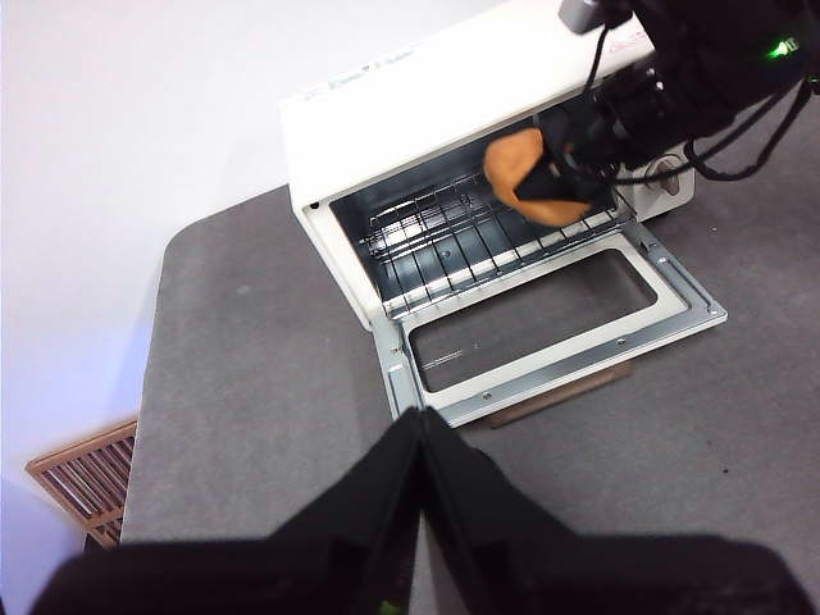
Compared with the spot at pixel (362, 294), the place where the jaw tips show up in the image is lower.
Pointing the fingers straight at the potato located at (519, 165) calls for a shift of 8.2cm right and 1.2cm up.
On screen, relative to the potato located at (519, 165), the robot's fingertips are lower.
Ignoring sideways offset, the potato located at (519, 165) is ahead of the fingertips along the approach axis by 39.3cm.
